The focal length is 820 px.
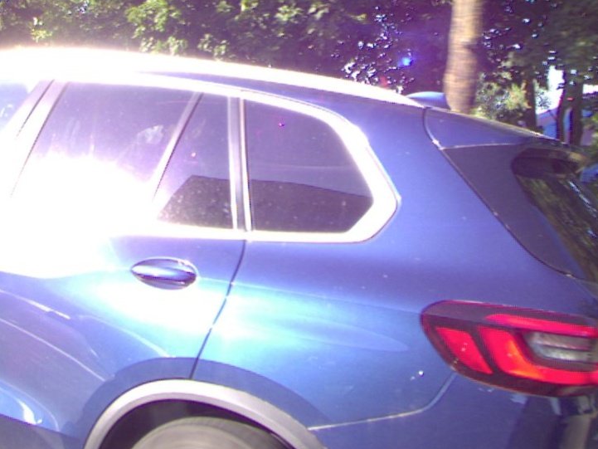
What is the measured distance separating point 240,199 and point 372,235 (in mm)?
588

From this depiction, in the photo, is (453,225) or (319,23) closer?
(453,225)

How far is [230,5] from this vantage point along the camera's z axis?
51.2 ft

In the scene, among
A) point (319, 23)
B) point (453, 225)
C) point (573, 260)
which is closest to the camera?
point (573, 260)

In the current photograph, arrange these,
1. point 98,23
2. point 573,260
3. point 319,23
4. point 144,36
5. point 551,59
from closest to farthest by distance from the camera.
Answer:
point 573,260, point 551,59, point 319,23, point 144,36, point 98,23

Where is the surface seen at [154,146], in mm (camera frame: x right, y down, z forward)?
(-497, -257, 2755)

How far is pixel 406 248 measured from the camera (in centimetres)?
226

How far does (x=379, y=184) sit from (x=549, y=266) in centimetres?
48

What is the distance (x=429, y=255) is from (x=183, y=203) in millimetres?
767

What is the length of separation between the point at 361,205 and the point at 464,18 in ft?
12.9

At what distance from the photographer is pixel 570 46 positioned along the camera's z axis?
40.6ft

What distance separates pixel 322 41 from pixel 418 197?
11.6 meters

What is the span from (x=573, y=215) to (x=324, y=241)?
653 millimetres

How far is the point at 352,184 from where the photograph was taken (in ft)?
7.70

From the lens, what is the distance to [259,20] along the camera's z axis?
1545 centimetres

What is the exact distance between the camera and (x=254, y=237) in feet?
7.66

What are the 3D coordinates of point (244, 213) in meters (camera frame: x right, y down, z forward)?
(-0.18, -0.03, 2.69)

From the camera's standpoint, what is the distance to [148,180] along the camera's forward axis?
2.92m

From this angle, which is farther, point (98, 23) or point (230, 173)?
point (98, 23)

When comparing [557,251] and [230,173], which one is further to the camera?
[230,173]

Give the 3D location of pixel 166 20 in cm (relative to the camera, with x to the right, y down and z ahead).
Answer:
(-262, -387, 1571)

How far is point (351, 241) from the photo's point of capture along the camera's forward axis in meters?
2.21

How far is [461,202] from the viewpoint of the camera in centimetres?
225
